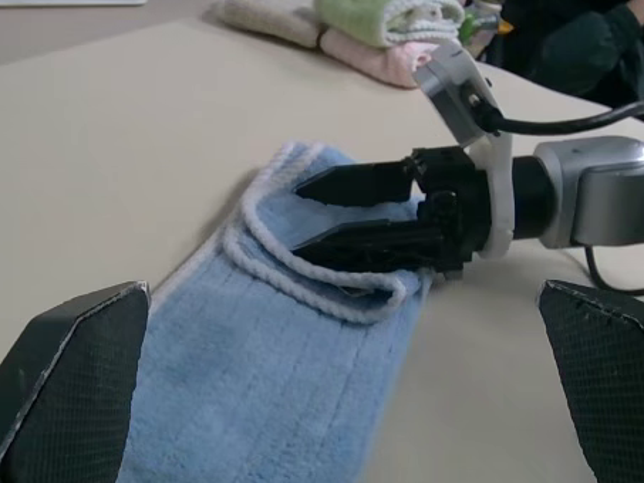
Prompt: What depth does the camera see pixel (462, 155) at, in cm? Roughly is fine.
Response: 30 cm

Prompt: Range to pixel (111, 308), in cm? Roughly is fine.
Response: 9 cm

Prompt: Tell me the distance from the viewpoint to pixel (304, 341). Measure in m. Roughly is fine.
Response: 0.25 m

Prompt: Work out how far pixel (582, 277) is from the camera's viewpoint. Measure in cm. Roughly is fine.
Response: 37 cm

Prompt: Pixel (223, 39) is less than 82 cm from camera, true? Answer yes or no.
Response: Yes

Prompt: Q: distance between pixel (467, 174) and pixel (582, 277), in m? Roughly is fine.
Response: 0.14 m

